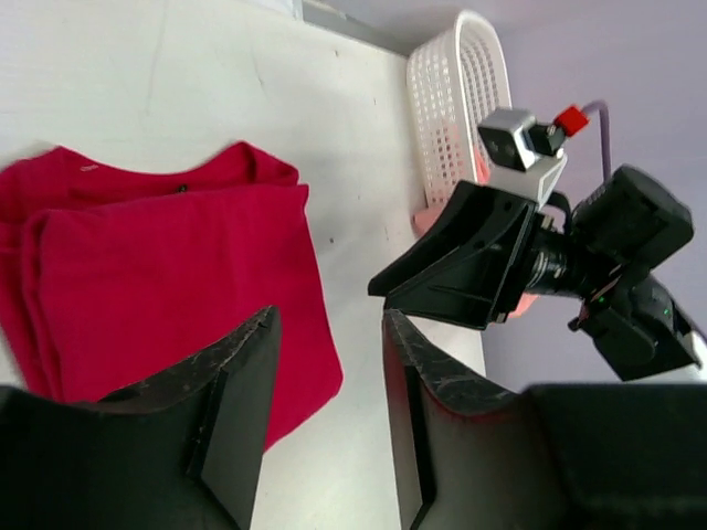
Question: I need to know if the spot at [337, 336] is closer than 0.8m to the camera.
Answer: yes

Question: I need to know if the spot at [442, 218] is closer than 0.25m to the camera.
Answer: no

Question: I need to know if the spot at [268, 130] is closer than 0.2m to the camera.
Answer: no

